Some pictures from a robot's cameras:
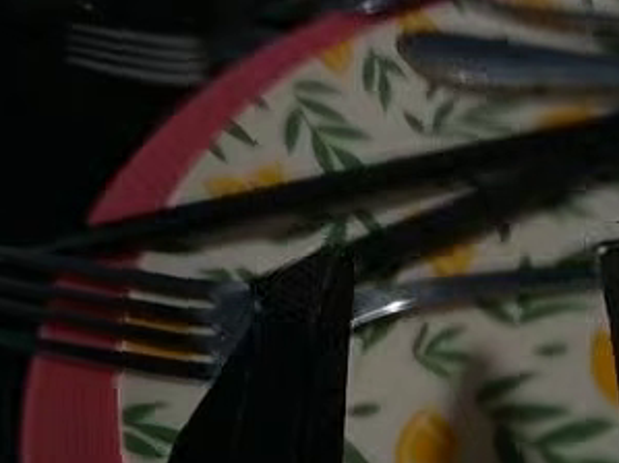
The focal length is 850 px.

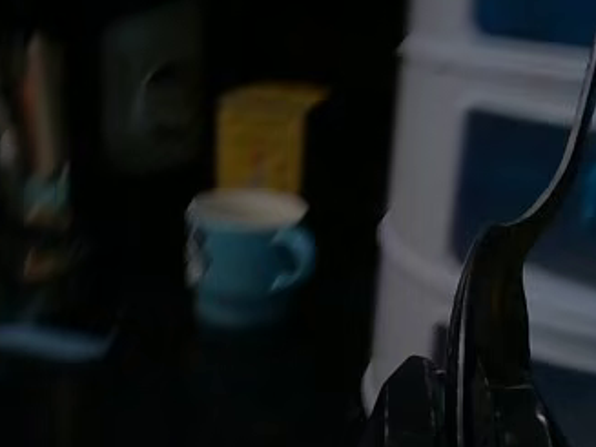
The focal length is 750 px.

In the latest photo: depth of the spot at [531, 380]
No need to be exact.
9cm.

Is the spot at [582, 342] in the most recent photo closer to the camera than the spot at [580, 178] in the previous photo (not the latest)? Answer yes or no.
No.

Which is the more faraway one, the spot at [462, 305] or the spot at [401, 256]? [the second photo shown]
The spot at [401, 256].

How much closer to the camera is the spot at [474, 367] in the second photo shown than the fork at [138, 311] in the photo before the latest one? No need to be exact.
9cm.

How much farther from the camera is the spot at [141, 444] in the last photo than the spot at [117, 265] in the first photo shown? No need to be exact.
23cm.

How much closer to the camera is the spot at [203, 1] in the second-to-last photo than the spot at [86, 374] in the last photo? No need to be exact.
20cm.

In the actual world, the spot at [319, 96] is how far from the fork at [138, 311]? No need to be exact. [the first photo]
7cm.

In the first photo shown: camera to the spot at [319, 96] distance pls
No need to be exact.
22cm.

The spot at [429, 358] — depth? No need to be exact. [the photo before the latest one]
17cm.

